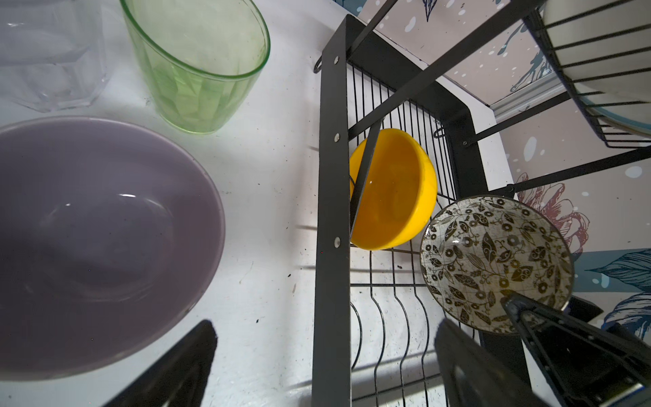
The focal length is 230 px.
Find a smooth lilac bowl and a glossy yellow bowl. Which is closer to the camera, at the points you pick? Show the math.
Smooth lilac bowl: pixel (98, 239), depth ≈ 14.7 cm
Glossy yellow bowl: pixel (394, 190), depth ≈ 23.3 cm
Compare the depths: 14.7 < 23.3
Closer to the camera: smooth lilac bowl
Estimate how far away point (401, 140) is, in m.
0.208
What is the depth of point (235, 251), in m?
0.201
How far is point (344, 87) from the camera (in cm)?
22.6
